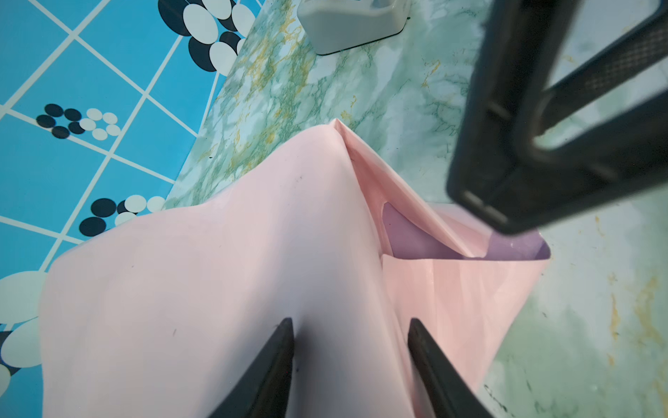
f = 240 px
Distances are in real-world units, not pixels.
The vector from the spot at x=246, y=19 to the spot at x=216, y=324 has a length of 54.9 cm.
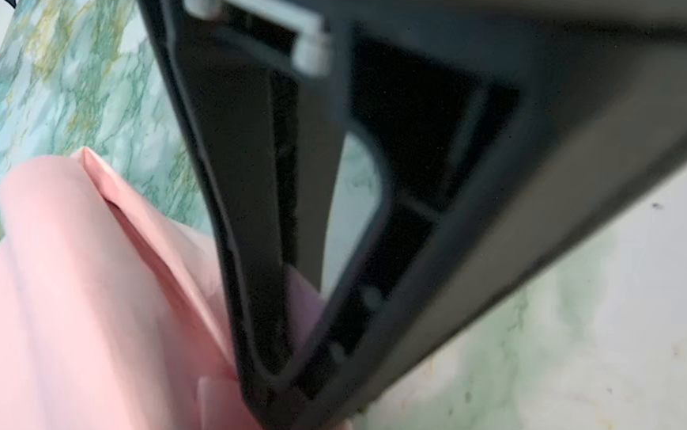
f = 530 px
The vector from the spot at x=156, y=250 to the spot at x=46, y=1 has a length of 37.6 cm.
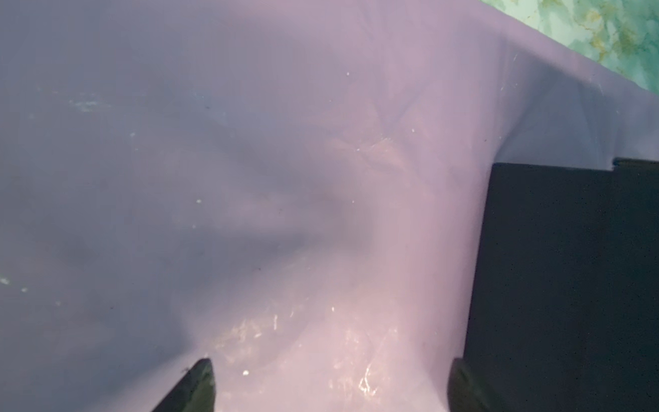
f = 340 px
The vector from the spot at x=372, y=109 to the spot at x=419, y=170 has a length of 3.4 cm.
